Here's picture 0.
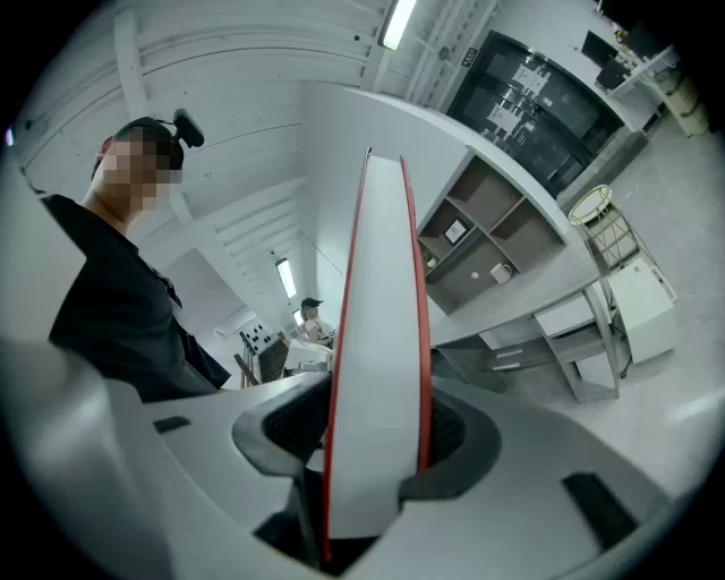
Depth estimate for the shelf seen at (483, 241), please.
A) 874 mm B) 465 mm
A
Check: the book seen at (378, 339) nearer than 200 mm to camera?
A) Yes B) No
A
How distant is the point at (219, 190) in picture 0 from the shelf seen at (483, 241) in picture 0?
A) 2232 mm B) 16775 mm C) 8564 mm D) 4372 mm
A
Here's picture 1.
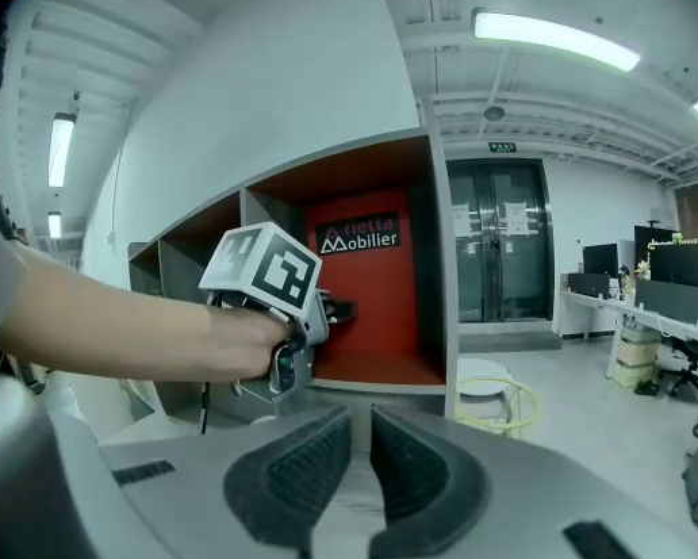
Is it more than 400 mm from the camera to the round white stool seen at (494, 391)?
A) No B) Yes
B
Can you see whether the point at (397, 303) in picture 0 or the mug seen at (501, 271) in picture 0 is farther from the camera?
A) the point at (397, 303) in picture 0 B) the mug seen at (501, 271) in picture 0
B
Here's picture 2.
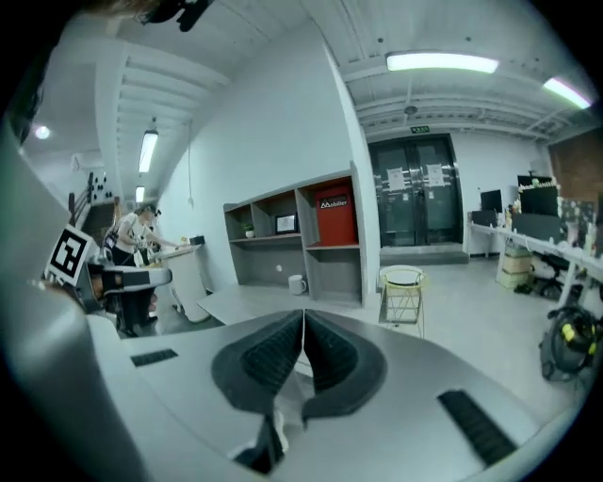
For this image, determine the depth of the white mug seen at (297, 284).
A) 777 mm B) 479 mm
A
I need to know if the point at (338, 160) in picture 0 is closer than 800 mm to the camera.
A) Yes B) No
B
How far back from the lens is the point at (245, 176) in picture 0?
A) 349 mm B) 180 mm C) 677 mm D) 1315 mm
D
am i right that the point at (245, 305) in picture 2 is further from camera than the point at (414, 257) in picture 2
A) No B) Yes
A
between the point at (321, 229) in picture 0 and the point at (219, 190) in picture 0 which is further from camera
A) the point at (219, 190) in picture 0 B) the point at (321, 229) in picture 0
B
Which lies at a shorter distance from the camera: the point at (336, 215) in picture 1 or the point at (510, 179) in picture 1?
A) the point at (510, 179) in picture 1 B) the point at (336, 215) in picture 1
B
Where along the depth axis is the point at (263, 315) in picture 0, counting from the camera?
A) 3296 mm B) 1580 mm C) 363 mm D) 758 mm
A
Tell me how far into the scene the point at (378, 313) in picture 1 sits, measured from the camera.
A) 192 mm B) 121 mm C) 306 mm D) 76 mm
C
